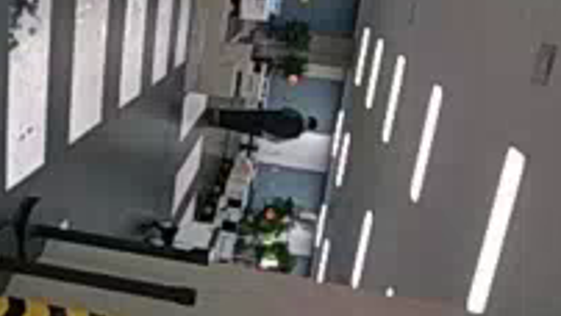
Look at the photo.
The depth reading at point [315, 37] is 14.53m.
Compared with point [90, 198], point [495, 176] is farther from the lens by 0.84m.
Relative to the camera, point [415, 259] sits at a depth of 6.34m.
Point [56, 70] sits 2.83m from the camera.
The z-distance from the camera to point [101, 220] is 4.09m.
